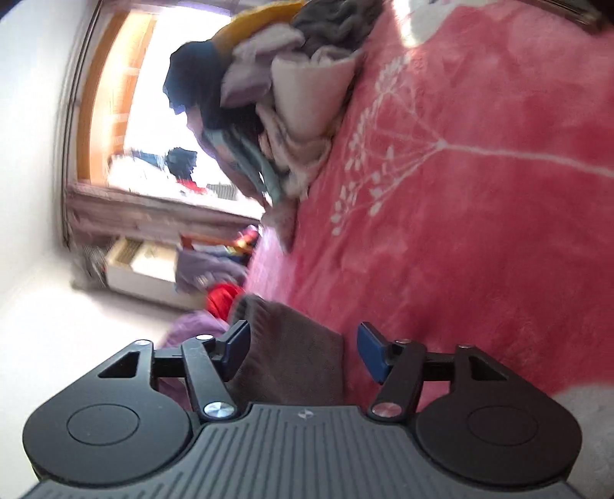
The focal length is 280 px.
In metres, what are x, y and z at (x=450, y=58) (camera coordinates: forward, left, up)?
(0.143, -0.104, 0.140)

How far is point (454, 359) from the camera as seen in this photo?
75 mm

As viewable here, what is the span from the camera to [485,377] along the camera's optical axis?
2.62 inches

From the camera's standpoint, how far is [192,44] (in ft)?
1.249

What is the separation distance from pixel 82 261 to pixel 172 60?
2.427 m

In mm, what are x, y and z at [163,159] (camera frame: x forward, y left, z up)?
(2336, 1301, 924)

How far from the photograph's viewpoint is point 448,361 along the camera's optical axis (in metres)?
0.077

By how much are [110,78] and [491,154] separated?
290.9 cm

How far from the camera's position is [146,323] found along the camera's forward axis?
1.987 meters

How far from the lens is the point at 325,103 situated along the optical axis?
344 millimetres

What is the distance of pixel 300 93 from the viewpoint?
1.090 ft

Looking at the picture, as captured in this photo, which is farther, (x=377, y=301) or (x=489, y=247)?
(x=377, y=301)

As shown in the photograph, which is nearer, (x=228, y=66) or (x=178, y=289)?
(x=228, y=66)

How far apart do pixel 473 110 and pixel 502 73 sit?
0.031m

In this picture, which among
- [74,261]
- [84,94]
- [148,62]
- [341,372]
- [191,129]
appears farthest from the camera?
[148,62]

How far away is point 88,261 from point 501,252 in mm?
2761

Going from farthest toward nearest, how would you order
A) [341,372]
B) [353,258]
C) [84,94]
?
1. [84,94]
2. [353,258]
3. [341,372]

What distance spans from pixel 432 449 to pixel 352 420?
0.061ft

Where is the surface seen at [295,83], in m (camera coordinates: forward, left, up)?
(0.321, 0.009, 0.227)

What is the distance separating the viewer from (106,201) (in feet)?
6.707

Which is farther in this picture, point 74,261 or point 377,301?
point 74,261

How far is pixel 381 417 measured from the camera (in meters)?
0.054

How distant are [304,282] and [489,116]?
30.2 centimetres
